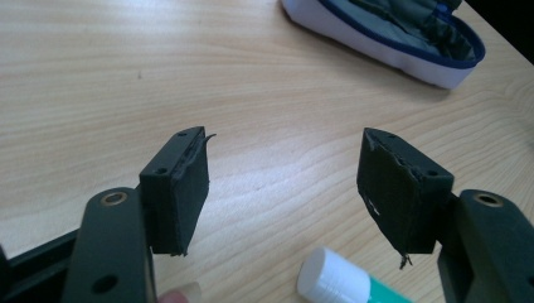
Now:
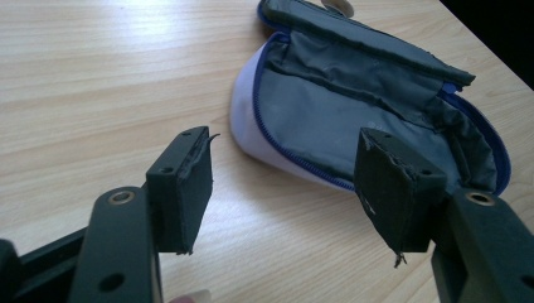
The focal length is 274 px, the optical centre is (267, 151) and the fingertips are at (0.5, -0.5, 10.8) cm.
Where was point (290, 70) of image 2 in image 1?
out of view
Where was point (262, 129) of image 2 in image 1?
out of view
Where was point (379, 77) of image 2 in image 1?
out of view
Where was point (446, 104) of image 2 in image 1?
[439, 20]
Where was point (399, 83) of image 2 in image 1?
[403, 2]
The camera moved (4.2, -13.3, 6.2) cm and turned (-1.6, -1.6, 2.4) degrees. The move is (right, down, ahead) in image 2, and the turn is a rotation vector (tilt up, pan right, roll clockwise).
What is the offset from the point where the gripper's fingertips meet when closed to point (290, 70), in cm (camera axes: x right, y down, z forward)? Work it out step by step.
Match in image 1: out of view, so can't triangulate
Depth ≈ 24.3 cm
Right of the camera = (x - centre x) · depth / focal length = (290 - 267) · 24.3 / 274 = 2.0 cm
Down from the camera = (y - centre y) · depth / focal length = (70 - 151) · 24.3 / 274 = -7.2 cm
Offset = (right, down, depth) - fingertips = (2.0, -7.2, 24.3) - (0.5, -0.5, 10.8) = (1.5, -6.7, 13.5) cm
Between the fingers? no
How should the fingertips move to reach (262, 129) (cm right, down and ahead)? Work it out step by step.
Match in image 1: out of view, so can't triangulate
Depth ≈ 16.0 cm
Right of the camera = (x - centre x) · depth / focal length = (262 - 267) · 16.0 / 274 = -0.3 cm
Down from the camera = (y - centre y) · depth / focal length = (129 - 151) · 16.0 / 274 = -1.3 cm
Offset = (right, down, depth) - fingertips = (-0.3, -1.3, 16.0) - (0.5, -0.5, 10.8) = (-0.8, -0.8, 5.2) cm
Between the fingers? no
